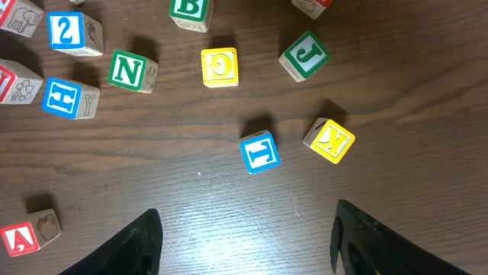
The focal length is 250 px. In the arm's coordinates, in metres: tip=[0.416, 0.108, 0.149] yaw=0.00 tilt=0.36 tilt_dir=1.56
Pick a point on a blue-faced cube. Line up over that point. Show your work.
Blue-faced cube: pixel (258, 145)
Where the gripper would land: (242, 161)
Error right in the image ≈ 0.014 m
Error up in the image ≈ 0.018 m
Image right, in the arm's axes = (cos(yaw), sin(yaw)) = (cos(0.00), sin(0.00)) = (1.000, 0.000)
Image up, in the arm's axes = (-sin(yaw), cos(yaw)) = (0.000, 1.000)
Move = error right × image right + error up × image up = 0.014 × (1.000, 0.000) + 0.018 × (0.000, 1.000) = (0.014, 0.018) m
New position = tip + move = (0.416, 0.108) + (0.014, 0.018) = (0.430, 0.126) m
Distance to move = √(0.014² + 0.018²) = 0.023 m
Lined up already (within 0.02 m)? 0.023 ≥ 0.02, so no
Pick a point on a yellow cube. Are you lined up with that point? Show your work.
Yellow cube: pixel (219, 58)
Where the gripper would land: (242, 161)
Error right in the image ≈ -0.019 m
Error up in the image ≈ 0.092 m
Image right, in the arm's axes = (cos(yaw), sin(yaw)) = (cos(0.00), sin(0.00)) = (1.000, 0.000)
Image up, in the arm's axes = (-sin(yaw), cos(yaw)) = (0.000, 1.000)
Move = error right × image right + error up × image up = -0.019 × (1.000, 0.000) + 0.092 × (0.000, 1.000) = (-0.019, 0.092) m
New position = tip + move = (0.416, 0.108) + (-0.019, 0.092) = (0.397, 0.200) m
Distance to move = √((-0.019)² + 0.092²) = 0.094 m
Lined up (within 0.02 m)? 0.094 ≥ 0.02, so no
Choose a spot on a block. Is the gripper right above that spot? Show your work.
Block: pixel (306, 56)
Where the gripper would land: (242, 161)
Error right in the image ≈ 0.054 m
Error up in the image ≈ 0.094 m
Image right, in the arm's axes = (cos(yaw), sin(yaw)) = (cos(0.00), sin(0.00)) = (1.000, 0.000)
Image up, in the arm's axes = (-sin(yaw), cos(yaw)) = (0.000, 1.000)
Move = error right × image right + error up × image up = 0.054 × (1.000, 0.000) + 0.094 × (0.000, 1.000) = (0.054, 0.094) m
New position = tip + move = (0.416, 0.108) + (0.054, 0.094) = (0.470, 0.202) m
Distance to move = √(0.054² + 0.094²) = 0.108 m
Lined up (within 0.02 m)? 0.108 ≥ 0.02, so no
